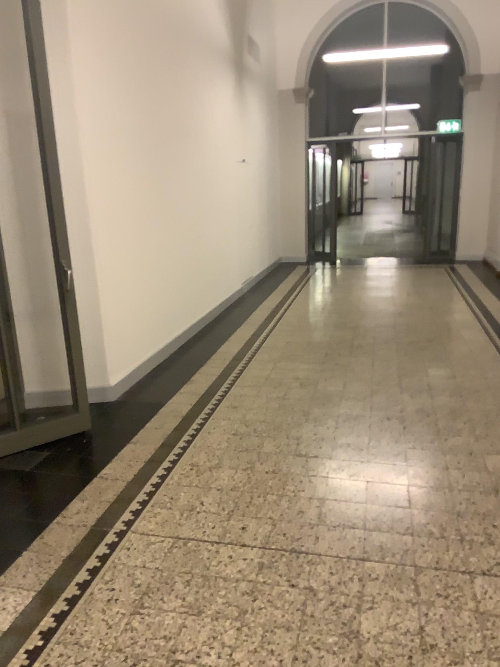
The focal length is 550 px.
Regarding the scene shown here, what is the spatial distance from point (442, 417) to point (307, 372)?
3.83ft

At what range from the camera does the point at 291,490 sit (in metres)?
2.71

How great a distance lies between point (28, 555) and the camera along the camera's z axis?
2279 mm

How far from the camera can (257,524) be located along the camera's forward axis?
8.03ft

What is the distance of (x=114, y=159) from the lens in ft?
12.7

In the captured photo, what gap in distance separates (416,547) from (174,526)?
104cm

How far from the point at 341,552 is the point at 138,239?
2.89 m

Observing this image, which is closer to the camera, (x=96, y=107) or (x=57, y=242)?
(x=57, y=242)

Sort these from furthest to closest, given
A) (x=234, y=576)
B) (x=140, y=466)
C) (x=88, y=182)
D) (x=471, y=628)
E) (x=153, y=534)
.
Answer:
(x=88, y=182)
(x=140, y=466)
(x=153, y=534)
(x=234, y=576)
(x=471, y=628)

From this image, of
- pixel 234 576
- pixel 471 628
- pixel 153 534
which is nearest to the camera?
pixel 471 628

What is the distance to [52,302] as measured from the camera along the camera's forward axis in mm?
3744

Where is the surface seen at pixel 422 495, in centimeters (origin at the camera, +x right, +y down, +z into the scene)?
(83, 81, 262)

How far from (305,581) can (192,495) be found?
2.61ft

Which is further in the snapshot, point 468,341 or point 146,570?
point 468,341

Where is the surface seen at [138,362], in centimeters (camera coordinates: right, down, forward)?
(-89, 29, 440)

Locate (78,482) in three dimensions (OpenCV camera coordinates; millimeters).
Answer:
(-886, 808, 2846)

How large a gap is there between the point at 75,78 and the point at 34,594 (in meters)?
2.87

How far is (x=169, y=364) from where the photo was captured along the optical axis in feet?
15.3

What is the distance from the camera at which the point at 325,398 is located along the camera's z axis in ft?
12.6

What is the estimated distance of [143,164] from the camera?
432cm

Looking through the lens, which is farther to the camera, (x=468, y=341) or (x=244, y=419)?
(x=468, y=341)

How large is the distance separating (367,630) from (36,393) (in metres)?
2.77

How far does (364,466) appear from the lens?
291 centimetres
